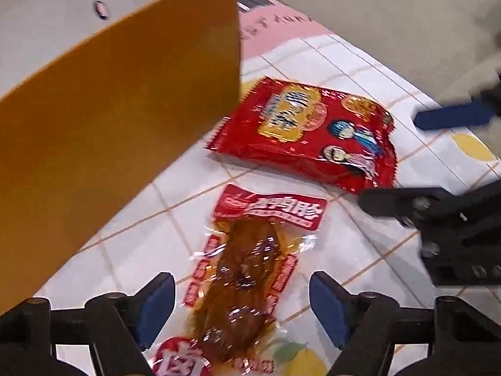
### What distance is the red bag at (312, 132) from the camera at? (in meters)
0.23

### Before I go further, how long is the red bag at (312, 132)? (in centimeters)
12

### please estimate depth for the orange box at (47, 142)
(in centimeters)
15

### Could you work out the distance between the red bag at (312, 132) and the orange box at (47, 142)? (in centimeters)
16

